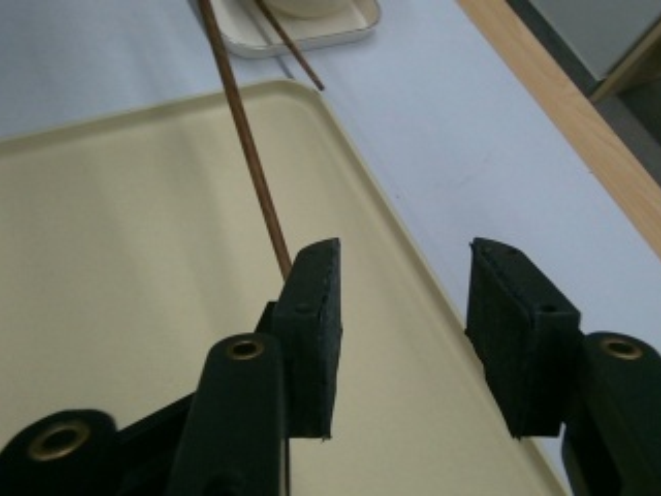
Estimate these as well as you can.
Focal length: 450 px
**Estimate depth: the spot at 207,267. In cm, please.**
28.7 centimetres or so.

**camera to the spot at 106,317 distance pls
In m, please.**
The spot at 106,317 sits about 0.264 metres away.

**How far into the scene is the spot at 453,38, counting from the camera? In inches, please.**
It's about 17.0 inches away.

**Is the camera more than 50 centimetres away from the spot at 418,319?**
nope

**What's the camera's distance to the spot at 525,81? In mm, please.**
It's about 457 millimetres away.

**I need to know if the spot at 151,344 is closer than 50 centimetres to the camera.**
yep

